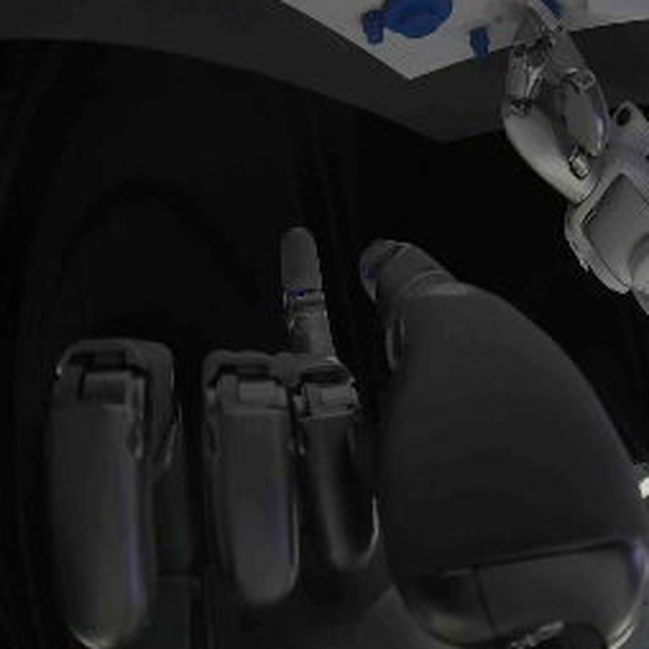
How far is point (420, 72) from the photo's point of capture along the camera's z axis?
1.268 feet

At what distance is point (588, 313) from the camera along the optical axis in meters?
0.856

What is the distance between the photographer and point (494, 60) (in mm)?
352

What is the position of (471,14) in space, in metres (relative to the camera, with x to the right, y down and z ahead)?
(0.131, -0.239, 0.256)

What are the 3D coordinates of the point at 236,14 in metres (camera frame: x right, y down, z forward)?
(-0.080, -0.203, 0.238)

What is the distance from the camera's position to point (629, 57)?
28.9cm

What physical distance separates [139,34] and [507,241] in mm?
913

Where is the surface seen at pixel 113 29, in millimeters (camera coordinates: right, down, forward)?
(-174, -182, 210)

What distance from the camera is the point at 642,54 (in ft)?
0.898

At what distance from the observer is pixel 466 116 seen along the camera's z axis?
1.951ft

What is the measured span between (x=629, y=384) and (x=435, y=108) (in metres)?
1.035

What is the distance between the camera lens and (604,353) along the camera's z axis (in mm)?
875

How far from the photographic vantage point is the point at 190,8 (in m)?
0.218

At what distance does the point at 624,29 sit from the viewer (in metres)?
0.231
